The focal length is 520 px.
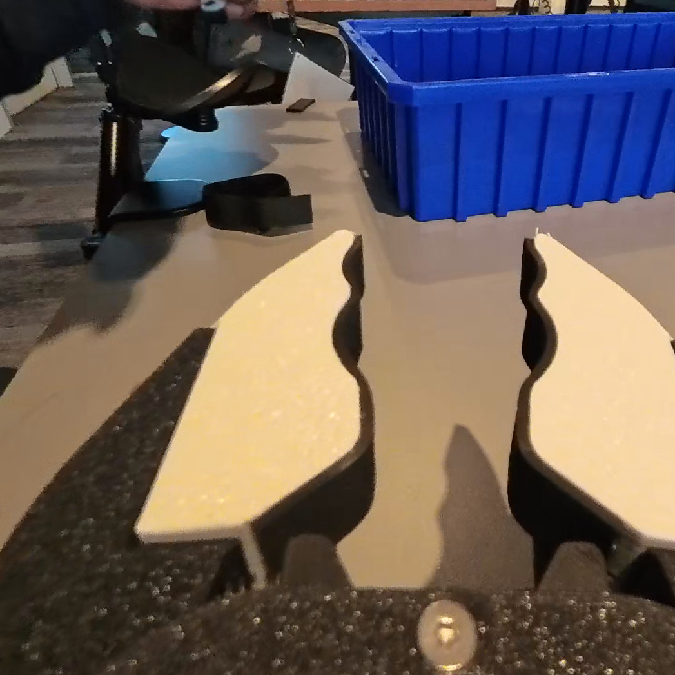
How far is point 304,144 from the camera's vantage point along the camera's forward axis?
513 millimetres

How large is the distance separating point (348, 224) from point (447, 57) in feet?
0.913

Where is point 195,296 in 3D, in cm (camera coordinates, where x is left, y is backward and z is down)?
(7.8, -32.3, -2.7)

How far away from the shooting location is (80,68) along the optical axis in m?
4.054

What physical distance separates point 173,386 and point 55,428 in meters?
0.191

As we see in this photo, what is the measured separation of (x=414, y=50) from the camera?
505mm

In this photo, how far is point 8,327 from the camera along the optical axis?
1.653m

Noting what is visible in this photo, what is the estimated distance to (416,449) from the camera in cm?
22.0

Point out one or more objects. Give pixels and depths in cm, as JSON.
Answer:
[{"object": "bin", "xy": [614, 133], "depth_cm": 33.1}]

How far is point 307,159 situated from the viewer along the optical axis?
480mm

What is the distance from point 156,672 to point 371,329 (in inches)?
9.13

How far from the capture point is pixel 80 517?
0.242ft

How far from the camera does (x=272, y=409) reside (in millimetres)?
83

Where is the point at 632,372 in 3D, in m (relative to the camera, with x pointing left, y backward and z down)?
(-0.049, -0.080, 0.006)

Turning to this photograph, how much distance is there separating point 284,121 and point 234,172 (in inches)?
5.78
